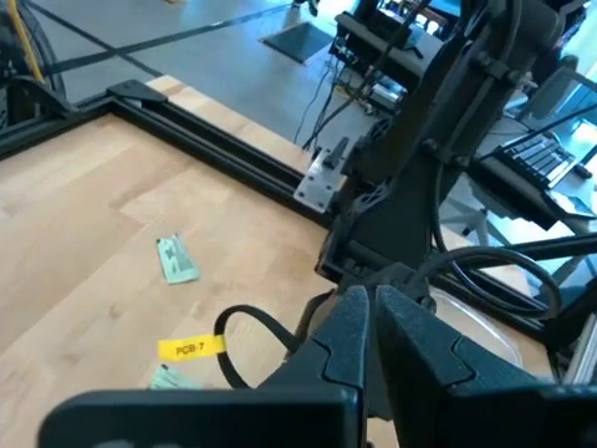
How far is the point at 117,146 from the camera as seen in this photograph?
528mm

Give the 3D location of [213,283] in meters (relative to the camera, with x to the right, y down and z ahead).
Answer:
(-0.088, 0.062, 0.428)

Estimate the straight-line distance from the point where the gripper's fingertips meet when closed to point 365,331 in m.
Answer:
0.032

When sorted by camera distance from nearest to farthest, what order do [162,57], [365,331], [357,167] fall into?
[365,331] → [357,167] → [162,57]

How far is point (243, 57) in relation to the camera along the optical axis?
3178 mm

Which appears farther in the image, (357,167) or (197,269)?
(357,167)

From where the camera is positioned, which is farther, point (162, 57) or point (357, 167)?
point (162, 57)

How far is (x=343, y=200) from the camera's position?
0.566 m

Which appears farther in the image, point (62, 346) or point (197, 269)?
point (197, 269)

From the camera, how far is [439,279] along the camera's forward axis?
1.849 feet

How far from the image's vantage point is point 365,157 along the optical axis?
50.9 centimetres

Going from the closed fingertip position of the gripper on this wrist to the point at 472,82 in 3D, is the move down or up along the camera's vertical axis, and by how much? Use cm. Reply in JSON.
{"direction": "up", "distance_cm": 11.2}

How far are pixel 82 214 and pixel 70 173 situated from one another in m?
0.066

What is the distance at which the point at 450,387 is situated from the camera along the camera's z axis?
5.6 cm

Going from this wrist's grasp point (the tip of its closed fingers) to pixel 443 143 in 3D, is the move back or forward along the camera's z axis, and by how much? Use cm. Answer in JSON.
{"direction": "forward", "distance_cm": 15.9}

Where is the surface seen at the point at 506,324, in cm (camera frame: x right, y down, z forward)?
(31.0, 14.9, 57.3)

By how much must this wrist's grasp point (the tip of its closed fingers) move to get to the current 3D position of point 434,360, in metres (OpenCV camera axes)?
(0.003, 0.002, -0.044)

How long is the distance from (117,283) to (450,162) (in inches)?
12.27

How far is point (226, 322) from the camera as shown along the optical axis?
1.312ft

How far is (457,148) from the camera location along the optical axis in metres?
0.267

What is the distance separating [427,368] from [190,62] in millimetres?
2989

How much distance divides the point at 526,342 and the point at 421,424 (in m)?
0.600

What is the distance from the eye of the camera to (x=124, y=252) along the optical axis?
0.416 meters

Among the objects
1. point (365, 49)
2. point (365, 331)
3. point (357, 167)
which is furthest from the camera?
point (365, 49)

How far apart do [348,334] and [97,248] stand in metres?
0.388

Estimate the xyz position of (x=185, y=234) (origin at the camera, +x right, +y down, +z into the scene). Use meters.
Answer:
(-0.125, 0.012, 0.463)

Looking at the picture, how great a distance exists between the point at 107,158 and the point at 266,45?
3.407 metres
